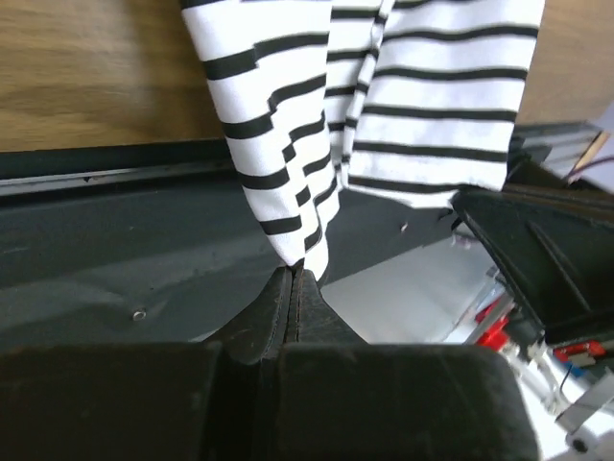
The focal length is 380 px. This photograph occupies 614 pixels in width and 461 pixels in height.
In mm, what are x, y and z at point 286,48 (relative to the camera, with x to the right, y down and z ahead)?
(-9, -75, 149)

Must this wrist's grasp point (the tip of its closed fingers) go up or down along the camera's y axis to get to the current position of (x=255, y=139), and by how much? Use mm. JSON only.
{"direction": "up", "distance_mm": 49}

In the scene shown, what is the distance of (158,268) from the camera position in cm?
19.9

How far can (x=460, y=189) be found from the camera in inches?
8.15

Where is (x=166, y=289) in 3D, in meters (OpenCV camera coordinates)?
(-0.081, 0.030, 0.212)

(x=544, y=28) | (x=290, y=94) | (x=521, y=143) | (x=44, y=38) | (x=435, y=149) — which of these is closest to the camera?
(x=44, y=38)

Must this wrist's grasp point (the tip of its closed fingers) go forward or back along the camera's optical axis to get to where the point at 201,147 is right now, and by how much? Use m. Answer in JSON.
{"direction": "forward", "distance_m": 0.024}

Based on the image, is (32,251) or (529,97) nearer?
(32,251)

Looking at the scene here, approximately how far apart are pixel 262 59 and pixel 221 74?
0.03m

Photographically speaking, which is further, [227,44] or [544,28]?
[544,28]

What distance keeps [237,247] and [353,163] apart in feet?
0.28

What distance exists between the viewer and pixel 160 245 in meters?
0.19

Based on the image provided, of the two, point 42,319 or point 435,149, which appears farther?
point 435,149

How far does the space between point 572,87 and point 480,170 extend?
0.32m

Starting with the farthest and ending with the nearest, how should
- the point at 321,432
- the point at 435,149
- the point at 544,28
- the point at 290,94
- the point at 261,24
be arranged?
the point at 544,28, the point at 435,149, the point at 290,94, the point at 261,24, the point at 321,432

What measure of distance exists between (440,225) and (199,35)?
14.26 inches

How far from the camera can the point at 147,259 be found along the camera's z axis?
7.51 inches

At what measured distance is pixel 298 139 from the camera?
0.586 ft

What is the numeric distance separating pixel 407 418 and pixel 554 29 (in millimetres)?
386

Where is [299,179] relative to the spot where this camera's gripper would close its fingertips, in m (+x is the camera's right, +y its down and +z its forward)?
(0.002, -0.039, 0.004)

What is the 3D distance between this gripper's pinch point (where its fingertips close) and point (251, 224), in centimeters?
8.3

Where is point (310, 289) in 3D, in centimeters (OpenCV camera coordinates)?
(0.0, 1.7, 11.7)

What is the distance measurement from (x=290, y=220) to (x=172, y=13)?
84 millimetres

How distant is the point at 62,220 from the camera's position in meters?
0.15

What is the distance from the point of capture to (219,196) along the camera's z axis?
0.20 metres

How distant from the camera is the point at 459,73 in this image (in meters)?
0.19

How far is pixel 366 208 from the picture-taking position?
11.68 inches
